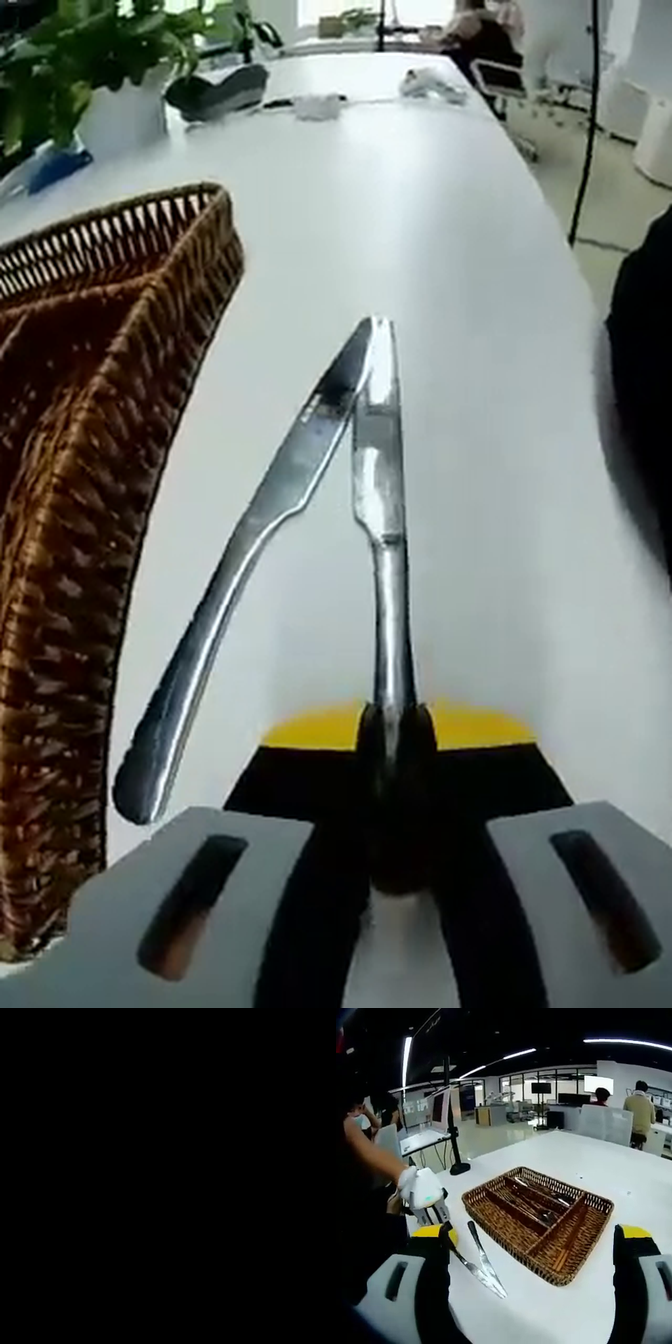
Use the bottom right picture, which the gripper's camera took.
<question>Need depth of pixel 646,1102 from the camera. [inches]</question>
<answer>It's about 45.2 inches away.</answer>
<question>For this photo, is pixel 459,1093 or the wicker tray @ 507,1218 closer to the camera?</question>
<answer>It's the wicker tray @ 507,1218.</answer>
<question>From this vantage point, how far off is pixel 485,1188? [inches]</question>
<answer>Close to 17.9 inches.</answer>
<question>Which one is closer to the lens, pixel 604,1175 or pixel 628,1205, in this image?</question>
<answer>Pixel 628,1205 is closest.</answer>
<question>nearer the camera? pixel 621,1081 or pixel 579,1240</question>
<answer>Pixel 579,1240, by the look of it.</answer>
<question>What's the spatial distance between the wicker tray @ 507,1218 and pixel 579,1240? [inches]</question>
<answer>The distance is about 7.6 inches.</answer>
